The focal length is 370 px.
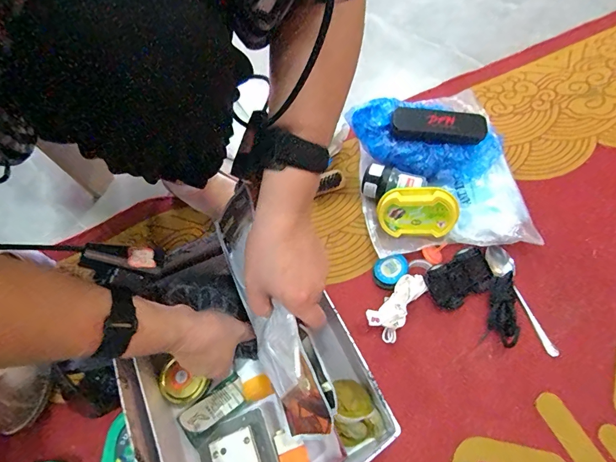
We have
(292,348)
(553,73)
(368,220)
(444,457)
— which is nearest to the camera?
(292,348)

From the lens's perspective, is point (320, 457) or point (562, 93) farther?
point (562, 93)

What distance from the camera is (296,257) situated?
333 mm

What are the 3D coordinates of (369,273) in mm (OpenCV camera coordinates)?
(93, 64, 553)

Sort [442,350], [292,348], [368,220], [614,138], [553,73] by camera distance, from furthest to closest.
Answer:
[553,73] → [614,138] → [368,220] → [442,350] → [292,348]

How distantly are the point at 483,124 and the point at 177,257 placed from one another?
0.503 metres

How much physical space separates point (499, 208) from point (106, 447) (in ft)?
2.103

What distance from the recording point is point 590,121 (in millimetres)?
685

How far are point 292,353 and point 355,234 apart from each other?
29.6 cm

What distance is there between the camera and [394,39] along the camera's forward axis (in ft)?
2.688

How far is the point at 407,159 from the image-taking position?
59.1cm

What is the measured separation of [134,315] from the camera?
326 mm

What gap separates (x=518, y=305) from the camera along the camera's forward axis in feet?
1.704

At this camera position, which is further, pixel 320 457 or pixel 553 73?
pixel 553 73

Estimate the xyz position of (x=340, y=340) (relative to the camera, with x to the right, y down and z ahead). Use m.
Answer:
(0.045, 0.153, 0.509)

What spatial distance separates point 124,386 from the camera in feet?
1.324

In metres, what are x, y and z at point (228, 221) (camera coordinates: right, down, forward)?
(-0.098, -0.011, 0.449)

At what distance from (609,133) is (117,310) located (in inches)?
33.64

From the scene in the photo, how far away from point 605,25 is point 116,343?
3.872 feet

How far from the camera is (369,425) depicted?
1.426 feet

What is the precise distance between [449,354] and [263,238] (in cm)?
32.1

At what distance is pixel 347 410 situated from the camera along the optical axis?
1.390 ft

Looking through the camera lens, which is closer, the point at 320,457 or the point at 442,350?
the point at 320,457
